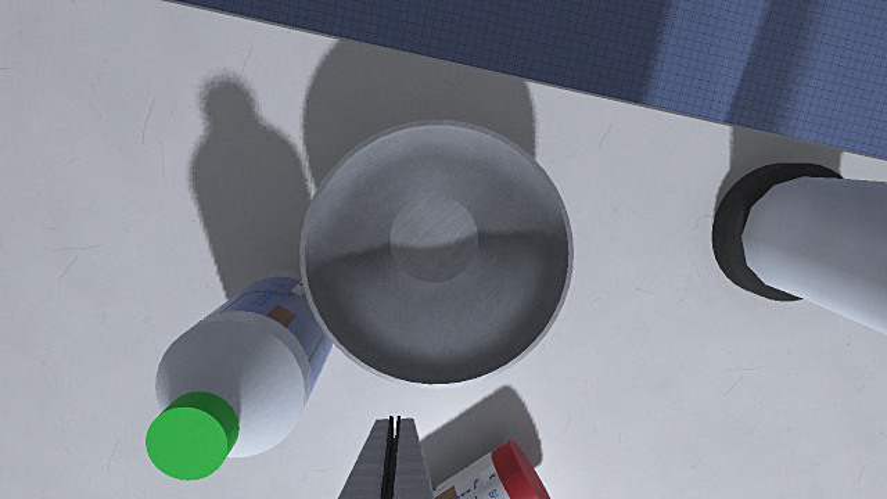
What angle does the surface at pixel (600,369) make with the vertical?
90 deg
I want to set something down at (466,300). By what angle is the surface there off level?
42 deg
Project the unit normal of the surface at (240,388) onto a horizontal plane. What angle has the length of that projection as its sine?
55 deg
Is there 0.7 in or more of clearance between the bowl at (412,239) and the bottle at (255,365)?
No
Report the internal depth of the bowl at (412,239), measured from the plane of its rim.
2.8 in
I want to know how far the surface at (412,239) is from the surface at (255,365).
5.4 in
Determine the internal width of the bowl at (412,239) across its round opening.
5.3 in
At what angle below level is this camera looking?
80 deg
